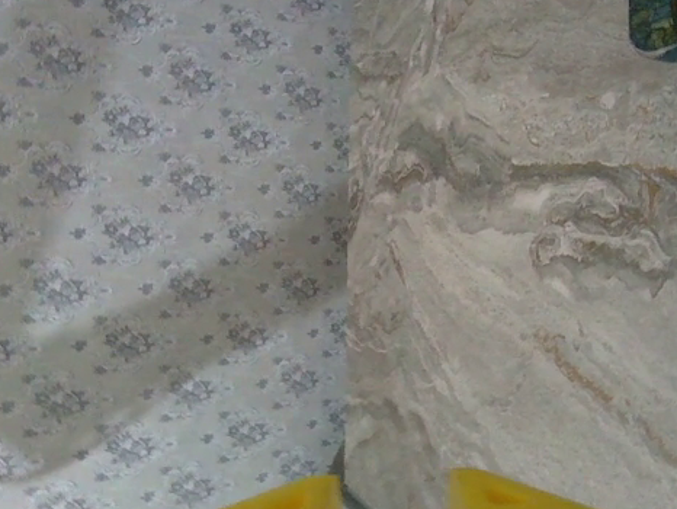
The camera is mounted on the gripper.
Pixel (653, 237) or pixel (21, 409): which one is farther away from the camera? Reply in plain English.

Pixel (21, 409) is deeper.

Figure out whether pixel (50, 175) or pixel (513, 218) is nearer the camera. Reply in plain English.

Pixel (513, 218), I think.

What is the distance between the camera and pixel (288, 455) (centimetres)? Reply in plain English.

Estimated at 70.3 centimeters.

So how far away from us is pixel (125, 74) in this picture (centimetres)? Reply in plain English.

Looks like 62.6 centimeters.

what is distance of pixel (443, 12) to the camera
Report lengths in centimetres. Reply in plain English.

It's roughly 47.7 centimeters from the lens.

